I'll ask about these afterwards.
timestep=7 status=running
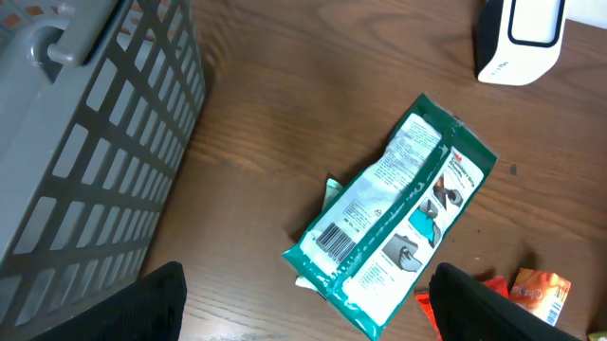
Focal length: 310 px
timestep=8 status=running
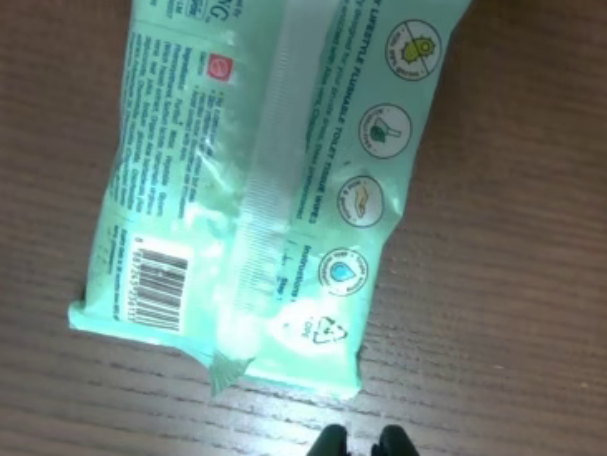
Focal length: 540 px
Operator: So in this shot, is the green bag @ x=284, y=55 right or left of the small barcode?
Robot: Right
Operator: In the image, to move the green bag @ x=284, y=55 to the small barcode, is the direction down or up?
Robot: Down
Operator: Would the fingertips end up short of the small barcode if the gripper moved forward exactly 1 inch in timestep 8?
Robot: Yep
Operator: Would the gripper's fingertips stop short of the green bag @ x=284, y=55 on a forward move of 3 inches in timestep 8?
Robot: Nope
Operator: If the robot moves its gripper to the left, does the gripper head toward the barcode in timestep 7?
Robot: Nope
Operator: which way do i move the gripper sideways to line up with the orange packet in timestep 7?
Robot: Right
